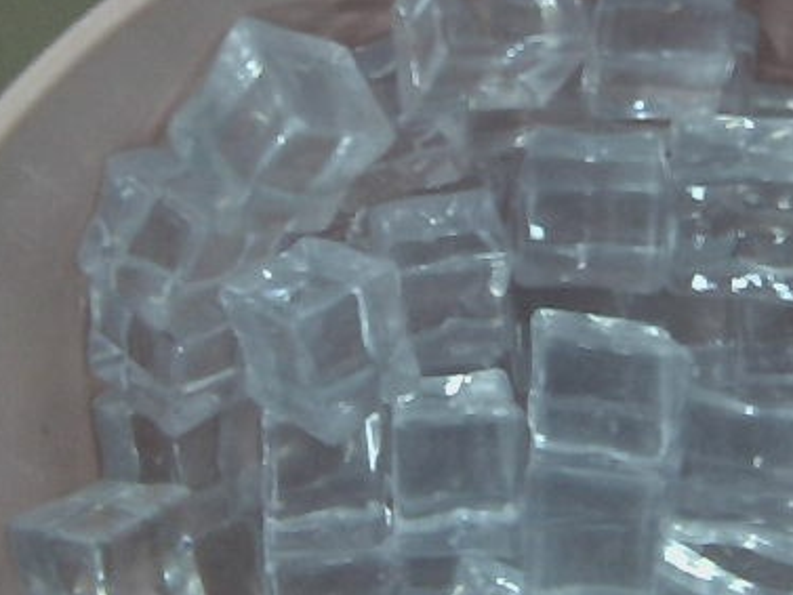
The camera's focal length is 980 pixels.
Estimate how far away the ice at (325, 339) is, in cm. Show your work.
Actual size: about 3.2 cm
Endpoints: (297, 242), (353, 434)
Size in the image = sqrt((353 - 297)^2 + (434 - 242)^2) = 200 px
Depth = focal length * actual size / size in the image = 980 * 3.2 / 200 = 15.7 cm
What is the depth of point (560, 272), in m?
0.156
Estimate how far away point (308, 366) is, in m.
0.155
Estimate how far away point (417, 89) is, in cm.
14.7
